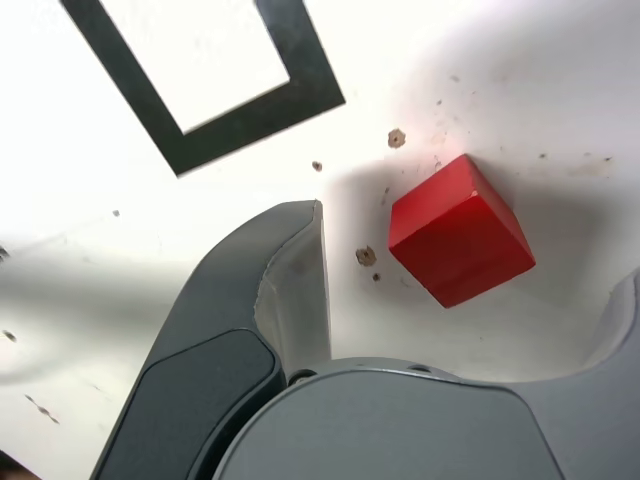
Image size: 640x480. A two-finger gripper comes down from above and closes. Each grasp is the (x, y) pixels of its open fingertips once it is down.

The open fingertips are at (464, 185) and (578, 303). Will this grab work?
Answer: No

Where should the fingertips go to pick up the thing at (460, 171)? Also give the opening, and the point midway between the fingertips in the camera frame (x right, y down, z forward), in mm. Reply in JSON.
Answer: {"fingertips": [[370, 251], [526, 137]], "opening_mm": 84, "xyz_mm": [54, -17, 172]}

